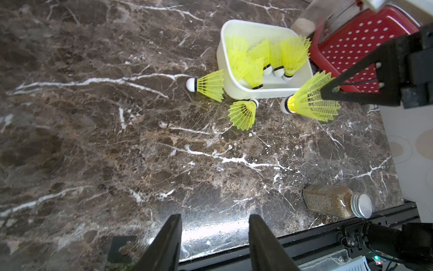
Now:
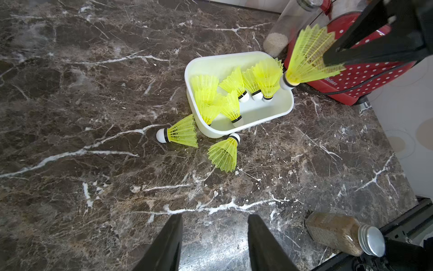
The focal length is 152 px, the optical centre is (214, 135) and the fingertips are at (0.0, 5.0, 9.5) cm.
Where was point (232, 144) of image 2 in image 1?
[252, 105]
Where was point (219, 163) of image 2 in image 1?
[237, 122]
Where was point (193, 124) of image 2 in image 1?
[223, 77]
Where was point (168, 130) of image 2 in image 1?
[199, 79]
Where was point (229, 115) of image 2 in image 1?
[252, 81]
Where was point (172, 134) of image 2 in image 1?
[202, 83]
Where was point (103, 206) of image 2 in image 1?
[134, 131]
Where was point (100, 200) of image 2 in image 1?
[133, 126]
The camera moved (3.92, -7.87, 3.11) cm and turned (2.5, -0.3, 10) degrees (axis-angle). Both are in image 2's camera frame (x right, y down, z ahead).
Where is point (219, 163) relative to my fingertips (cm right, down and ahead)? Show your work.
Same point in image 1: (237, 122)
Lens distortion: small
Corrected for the turn = (237, 122) rotated by (-2.5, 0.3, -10) degrees = (236, 125)
Disparity in y = 125 - 163 = -38 px
Pixels from centre = 125 - 135 = -10 px
Depth = (focal length * move down - pixels from centre * move ahead) / disparity = (152 * (-7.87) - (-10) * 3.11) / (-38) = (-1196.24 - (-31.1)) / (-38) = -1165.14 / (-38) = 30.7 cm
Right of the camera ≈ 1.1 cm
Down from the camera ≈ 5.3 cm
Offset = (right, down, depth) - fingertips = (1.1, 5.3, 30.7) - (0.0, 5.0, 9.5) = (1.1, 0.3, 21.2) cm
Would closing now pinch that exact spot? no
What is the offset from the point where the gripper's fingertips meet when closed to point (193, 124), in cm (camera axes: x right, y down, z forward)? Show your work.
Same point in image 1: (223, 77)
Lens distortion: small, but non-square pixels can throw off triangulation
Depth ≈ 28.4 cm
Right of the camera ≈ -3.9 cm
Down from the camera ≈ -1.9 cm
Offset = (right, down, depth) - fingertips = (-3.9, -1.9, 28.4) - (0.0, 5.0, 9.5) = (-3.9, -6.9, 18.9) cm
Would closing now pinch that exact spot? no
